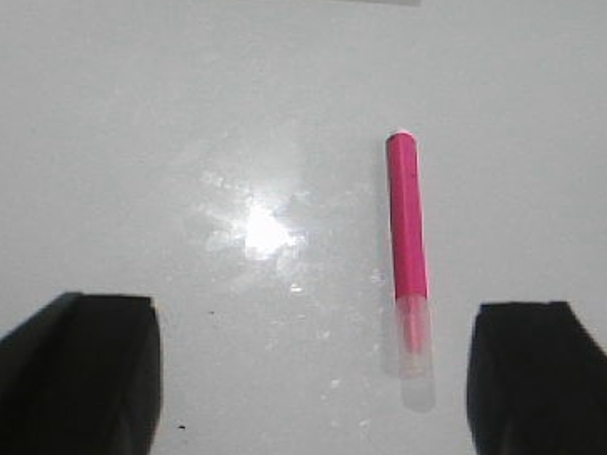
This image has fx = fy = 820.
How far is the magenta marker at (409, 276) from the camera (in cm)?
41.7
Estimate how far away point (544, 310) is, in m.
0.110
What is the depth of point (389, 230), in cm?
41.3
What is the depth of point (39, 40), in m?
0.489
